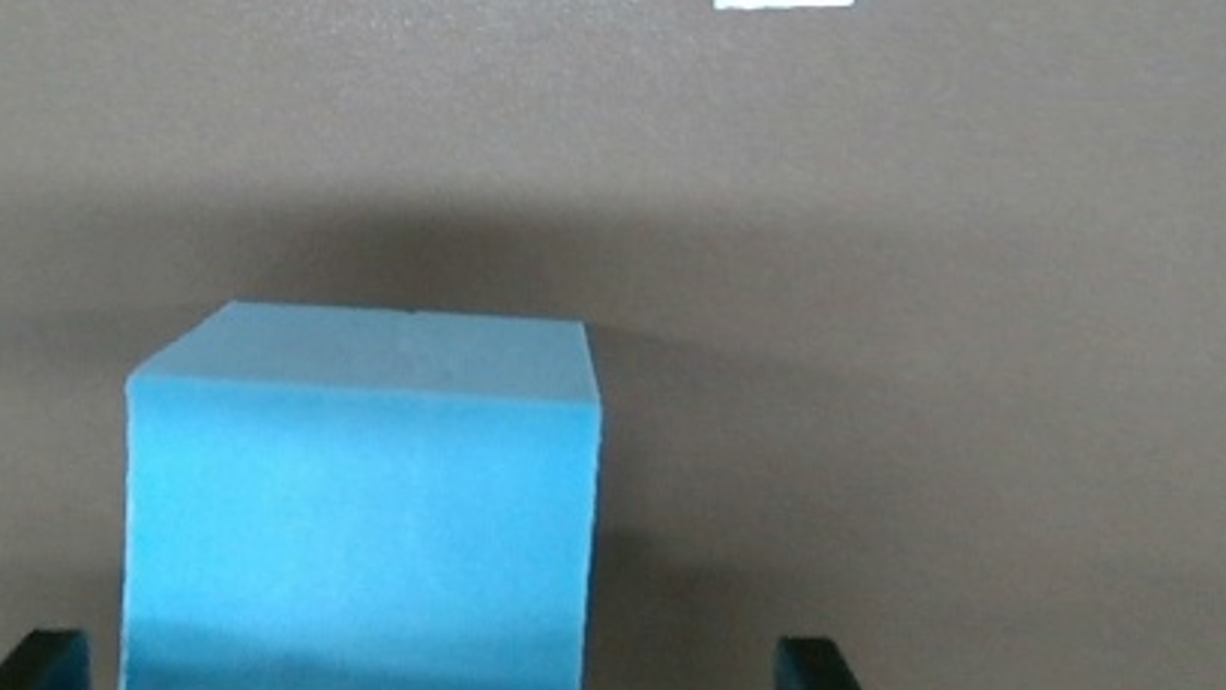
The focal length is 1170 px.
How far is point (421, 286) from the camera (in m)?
0.211
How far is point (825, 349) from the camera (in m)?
0.211
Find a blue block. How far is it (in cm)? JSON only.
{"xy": [364, 484], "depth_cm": 14.6}
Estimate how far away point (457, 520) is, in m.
0.146
